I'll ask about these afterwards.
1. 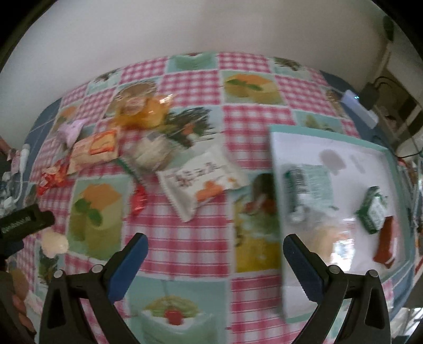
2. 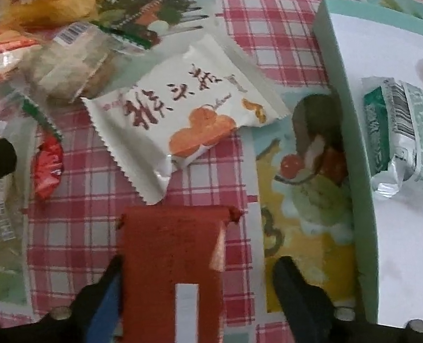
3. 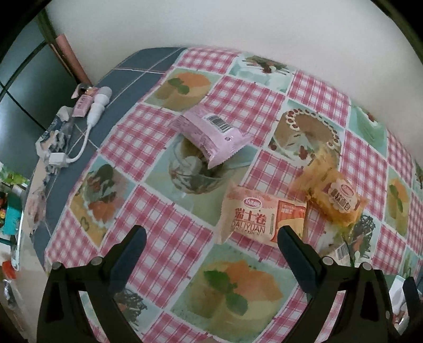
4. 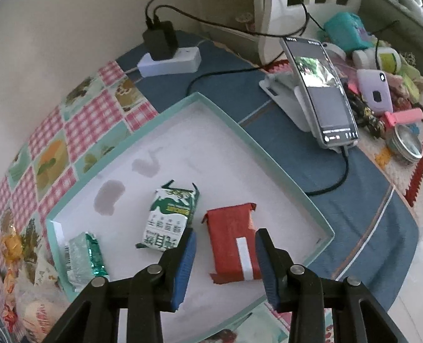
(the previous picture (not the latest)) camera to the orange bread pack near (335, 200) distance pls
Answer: 14.0 centimetres
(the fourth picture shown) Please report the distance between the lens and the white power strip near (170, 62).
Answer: 29.6 centimetres
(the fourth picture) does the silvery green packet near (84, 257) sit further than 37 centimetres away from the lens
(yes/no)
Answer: no
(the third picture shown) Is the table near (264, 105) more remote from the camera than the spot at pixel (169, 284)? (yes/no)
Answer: yes
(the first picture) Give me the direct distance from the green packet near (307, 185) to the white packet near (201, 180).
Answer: 11.6 centimetres
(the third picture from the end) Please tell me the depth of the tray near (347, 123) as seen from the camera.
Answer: 12.5 centimetres
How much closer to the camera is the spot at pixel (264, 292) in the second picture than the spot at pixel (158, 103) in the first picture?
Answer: 8.6 centimetres
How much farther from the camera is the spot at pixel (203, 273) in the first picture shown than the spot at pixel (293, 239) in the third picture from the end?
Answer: 2.7 centimetres
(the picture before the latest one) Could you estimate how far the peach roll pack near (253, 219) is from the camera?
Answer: 14.5 centimetres
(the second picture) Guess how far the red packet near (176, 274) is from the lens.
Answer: 9.9 centimetres
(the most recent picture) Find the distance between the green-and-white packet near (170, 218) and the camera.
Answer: 17.8 centimetres
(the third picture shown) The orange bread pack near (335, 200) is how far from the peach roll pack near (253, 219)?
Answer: 10.0 centimetres
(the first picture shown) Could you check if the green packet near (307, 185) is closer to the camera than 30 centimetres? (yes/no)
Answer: yes
